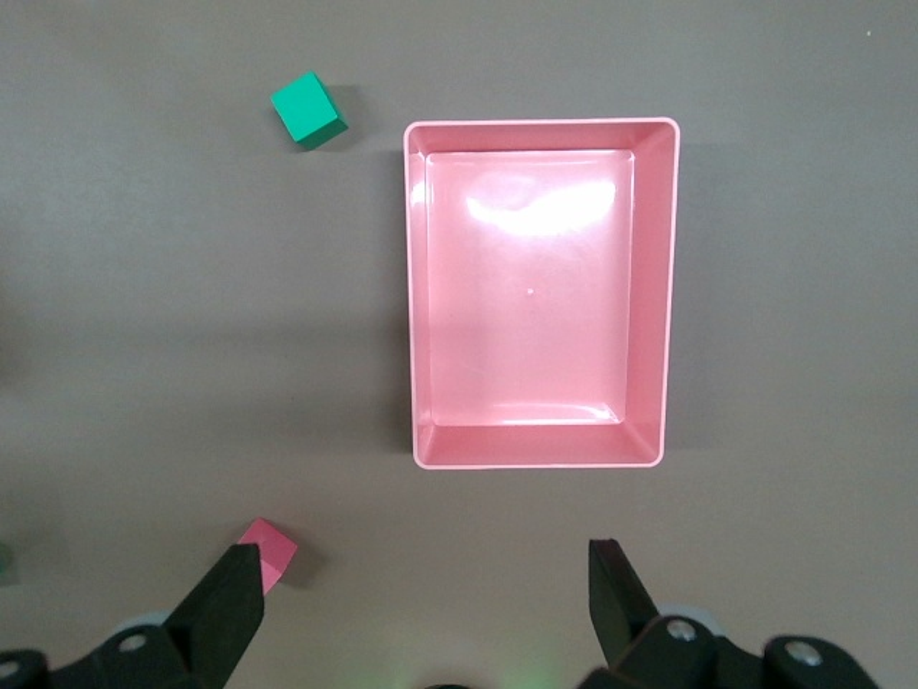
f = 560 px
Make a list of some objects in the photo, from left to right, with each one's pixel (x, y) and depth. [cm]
green cube: [307, 111]; 52.8 cm
pink plastic tray: [541, 251]; 59.4 cm

